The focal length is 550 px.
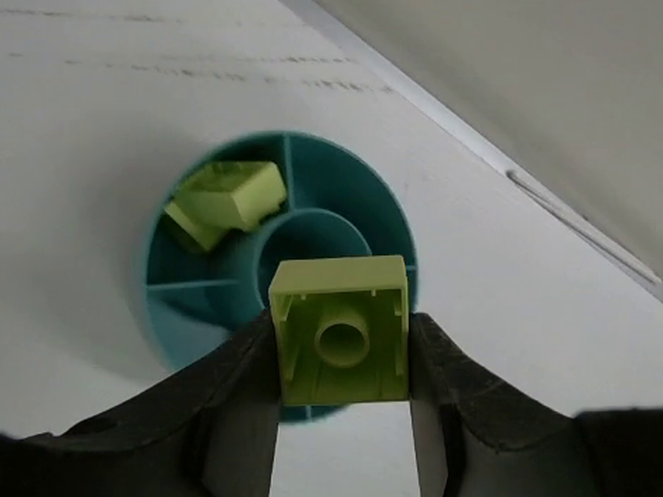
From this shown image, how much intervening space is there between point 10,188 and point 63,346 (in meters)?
0.091

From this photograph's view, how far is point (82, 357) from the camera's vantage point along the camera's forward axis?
31.9 centimetres

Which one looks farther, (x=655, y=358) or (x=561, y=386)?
(x=655, y=358)

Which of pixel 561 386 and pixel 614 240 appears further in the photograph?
pixel 614 240

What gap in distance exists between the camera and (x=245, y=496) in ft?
0.326

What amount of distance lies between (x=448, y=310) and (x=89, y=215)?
26.8 centimetres

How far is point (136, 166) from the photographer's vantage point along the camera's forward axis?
1.116 ft

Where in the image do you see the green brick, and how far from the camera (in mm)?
[340,327], 135 mm

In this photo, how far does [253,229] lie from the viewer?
26.4 centimetres

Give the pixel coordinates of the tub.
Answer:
(174, 315)

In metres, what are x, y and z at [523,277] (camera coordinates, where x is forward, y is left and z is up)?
(0.474, -0.169, -0.025)

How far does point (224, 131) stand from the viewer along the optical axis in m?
0.366

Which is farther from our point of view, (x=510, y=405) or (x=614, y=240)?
(x=614, y=240)

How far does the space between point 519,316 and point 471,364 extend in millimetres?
396

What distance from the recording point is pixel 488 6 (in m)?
0.358

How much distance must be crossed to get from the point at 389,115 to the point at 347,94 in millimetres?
38

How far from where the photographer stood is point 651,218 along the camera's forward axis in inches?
19.49

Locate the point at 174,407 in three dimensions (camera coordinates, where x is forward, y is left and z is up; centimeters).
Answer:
(8.4, 2.4, -2.4)

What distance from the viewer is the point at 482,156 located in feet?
1.572
